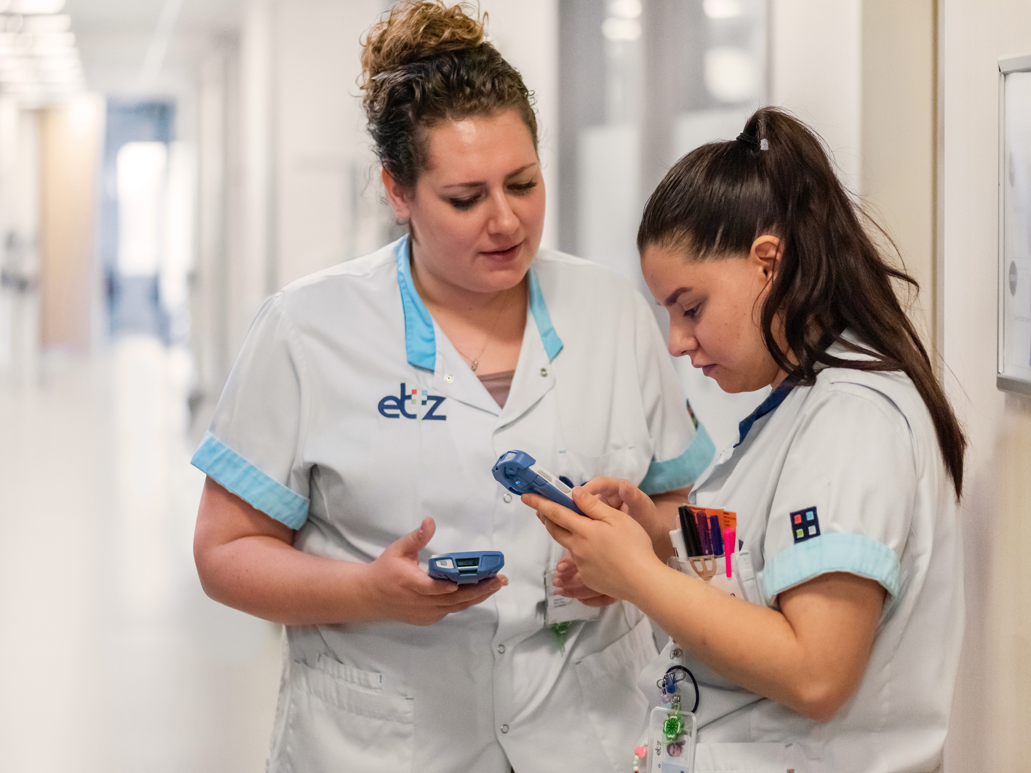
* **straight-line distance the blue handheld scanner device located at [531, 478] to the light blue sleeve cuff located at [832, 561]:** 0.4 m
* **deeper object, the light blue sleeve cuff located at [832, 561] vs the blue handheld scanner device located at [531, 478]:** The blue handheld scanner device
